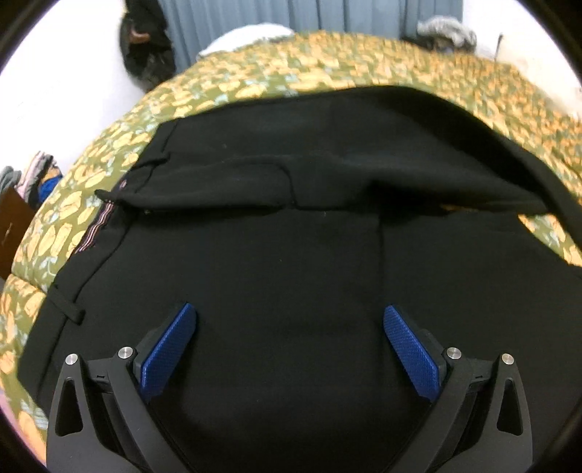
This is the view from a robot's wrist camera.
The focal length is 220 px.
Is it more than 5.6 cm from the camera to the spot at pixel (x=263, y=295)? yes
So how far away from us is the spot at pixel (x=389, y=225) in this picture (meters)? around 0.122 m
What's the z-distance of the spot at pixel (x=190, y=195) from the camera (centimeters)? around 12.8 cm
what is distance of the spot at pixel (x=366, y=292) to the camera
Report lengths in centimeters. around 10.1 cm
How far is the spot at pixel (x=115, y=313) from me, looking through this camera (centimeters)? around 9.9 cm
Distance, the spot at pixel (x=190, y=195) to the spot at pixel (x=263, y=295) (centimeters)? around 7.8 cm
